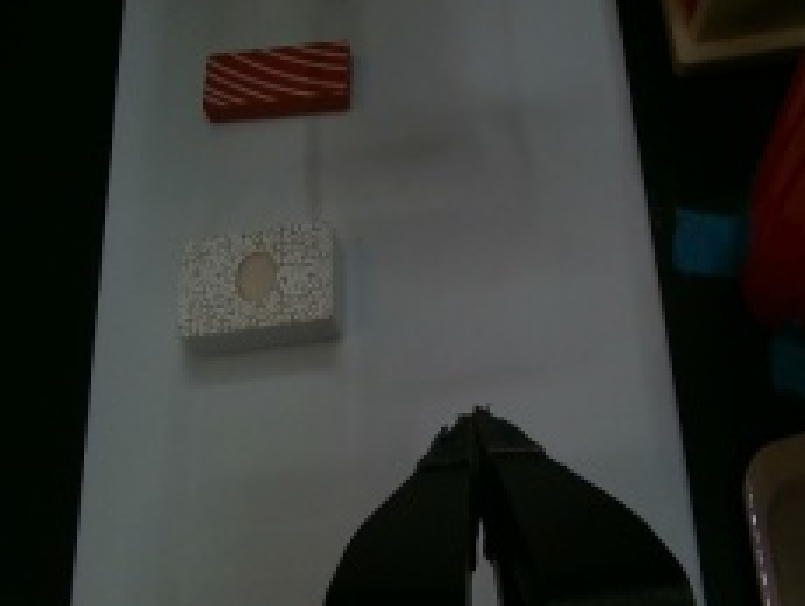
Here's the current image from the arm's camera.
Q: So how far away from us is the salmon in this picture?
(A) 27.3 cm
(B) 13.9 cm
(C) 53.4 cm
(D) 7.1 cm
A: (A)
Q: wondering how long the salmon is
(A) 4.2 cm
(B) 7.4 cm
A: (B)
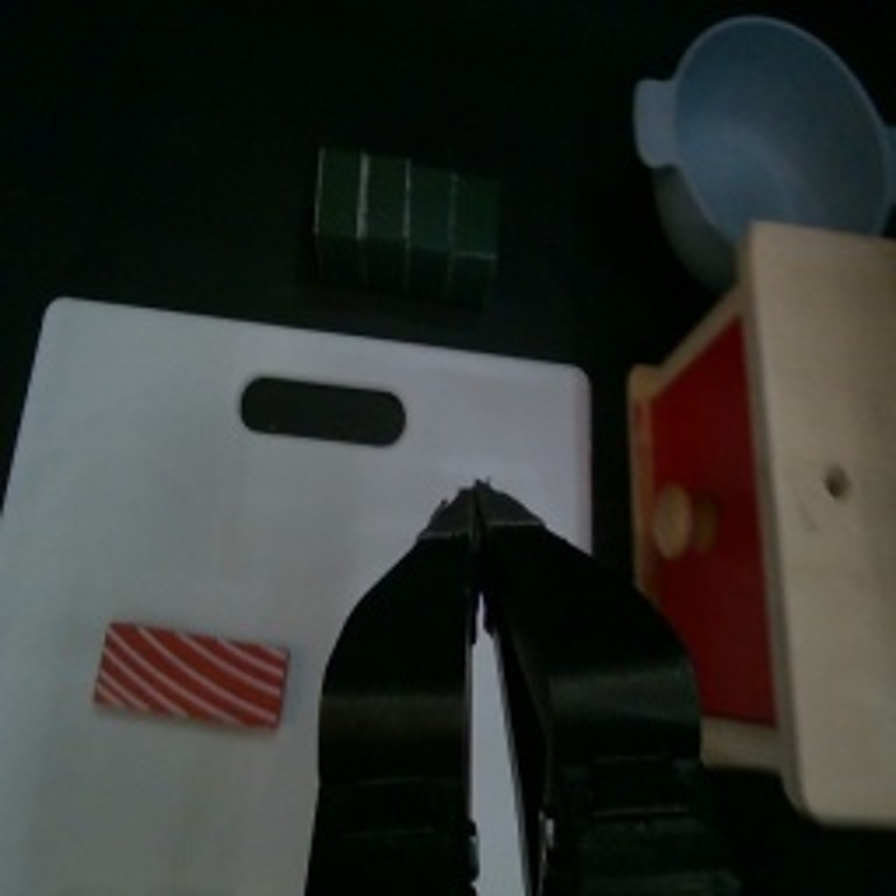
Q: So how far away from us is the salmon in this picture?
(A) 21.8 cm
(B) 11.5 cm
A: (A)
